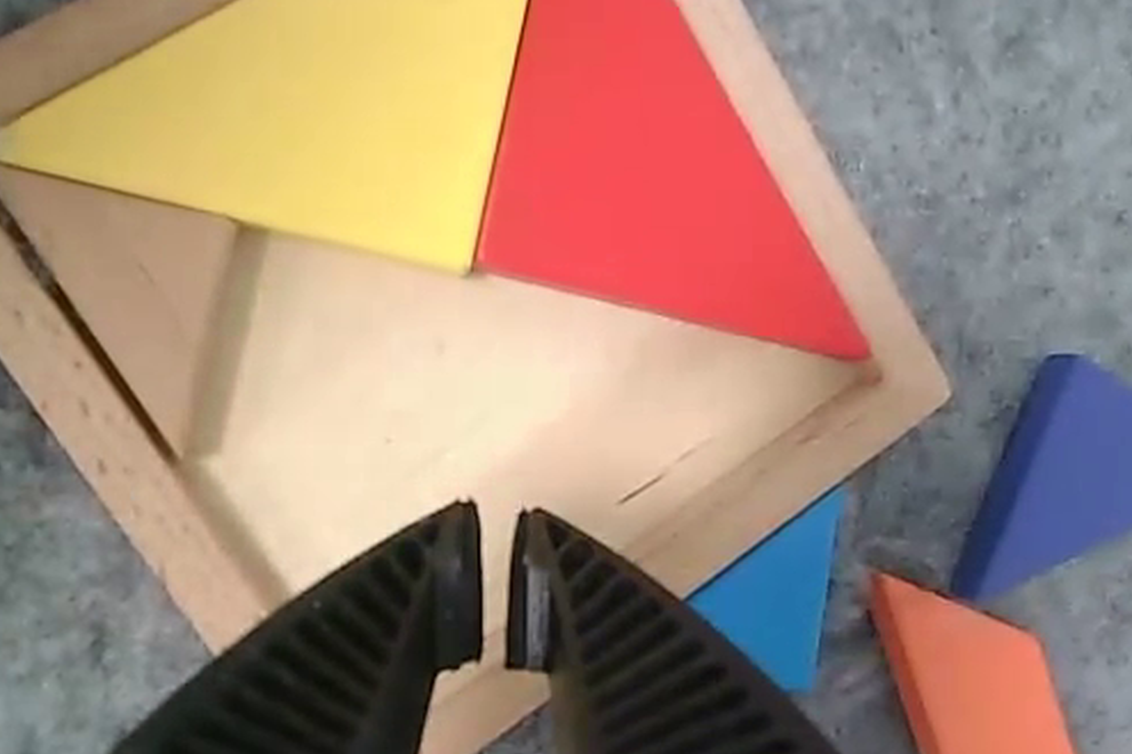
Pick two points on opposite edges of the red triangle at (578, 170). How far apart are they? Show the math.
Actual size ≈ 4.6 cm
Edges: (480, 226), (723, 89)
Apparent size = √((723 - 480)² + (226 - 89)²) = 279 px
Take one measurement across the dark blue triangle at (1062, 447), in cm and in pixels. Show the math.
Actual size ≈ 3.2 cm
Edges: (1031, 382), (1107, 540)
Apparent size = √((1107 - 1031)² + (540 - 382)²) = 175 px
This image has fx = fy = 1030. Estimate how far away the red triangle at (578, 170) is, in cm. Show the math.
Distance = focal length × actual size / apparent size = 1030 × 4.6 / 279 = 17.0 cm
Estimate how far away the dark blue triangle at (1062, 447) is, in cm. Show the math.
Distance = focal length × actual size / apparent size = 1030 × 3.2 / 175 = 18.8 cm
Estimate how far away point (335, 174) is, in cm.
15.0
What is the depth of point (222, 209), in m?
0.15
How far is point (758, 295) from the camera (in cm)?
16.7
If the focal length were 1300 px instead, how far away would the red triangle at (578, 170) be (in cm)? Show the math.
Distance = focal length × actual size / apparent size = 1300 × 4.6 / 279 = 21.4 cm
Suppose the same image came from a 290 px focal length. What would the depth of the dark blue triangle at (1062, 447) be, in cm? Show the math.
Distance = focal length × actual size / apparent size = 290 × 3.2 / 175 = 5.3 cm
